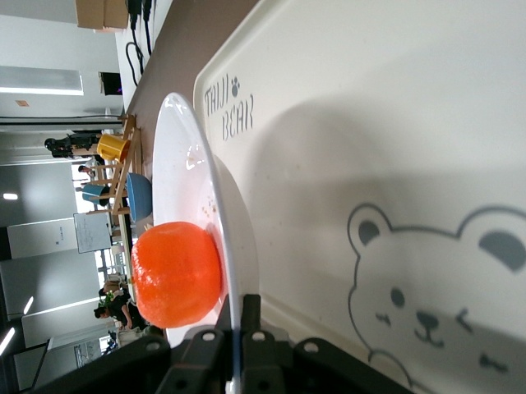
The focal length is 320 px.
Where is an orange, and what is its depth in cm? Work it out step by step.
Pixel: (176, 266)
Endpoints: (171, 222), (182, 325)
Span in pixels = √((182 - 171)² + (325 - 222)²) = 104 px
True span ≈ 6.4 cm
Depth = focal length · true span / span in pixels = 320 · 6.4 / 104 = 19.7 cm
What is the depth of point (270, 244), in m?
0.288
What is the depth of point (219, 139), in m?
0.366
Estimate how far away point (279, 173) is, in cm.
26.1
